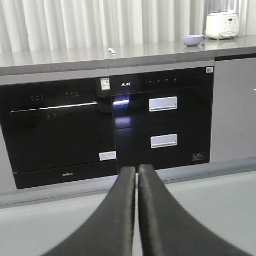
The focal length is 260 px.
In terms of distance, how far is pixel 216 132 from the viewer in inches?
64.24

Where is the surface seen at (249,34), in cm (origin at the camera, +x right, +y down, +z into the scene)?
(95.0, -73.4, 203.9)

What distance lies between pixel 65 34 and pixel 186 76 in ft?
3.12

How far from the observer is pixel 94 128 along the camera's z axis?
1.50 m

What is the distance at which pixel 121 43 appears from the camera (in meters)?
1.94

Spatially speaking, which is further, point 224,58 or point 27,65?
point 224,58

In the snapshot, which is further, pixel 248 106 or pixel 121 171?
pixel 248 106

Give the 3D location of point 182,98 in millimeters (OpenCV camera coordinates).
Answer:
(311, -170, 1510)

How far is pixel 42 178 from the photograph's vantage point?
1.58 meters

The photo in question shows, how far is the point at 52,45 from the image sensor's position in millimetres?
1904

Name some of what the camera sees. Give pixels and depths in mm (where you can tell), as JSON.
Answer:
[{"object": "pale-lilac bowl", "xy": [192, 40], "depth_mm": 1554}, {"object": "whitish spoon", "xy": [111, 50], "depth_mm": 1577}, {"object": "white appliance", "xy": [222, 24], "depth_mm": 1773}, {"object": "grey desk", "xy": [50, 56]}]

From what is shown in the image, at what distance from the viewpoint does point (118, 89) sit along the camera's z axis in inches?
56.50

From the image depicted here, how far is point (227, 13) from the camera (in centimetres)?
176.8

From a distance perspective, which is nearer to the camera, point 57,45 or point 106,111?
point 106,111

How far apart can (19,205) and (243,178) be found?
4.587 feet

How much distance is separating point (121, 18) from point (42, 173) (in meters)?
1.18

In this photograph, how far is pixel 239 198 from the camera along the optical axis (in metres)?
1.54

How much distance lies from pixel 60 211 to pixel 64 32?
119.9 centimetres
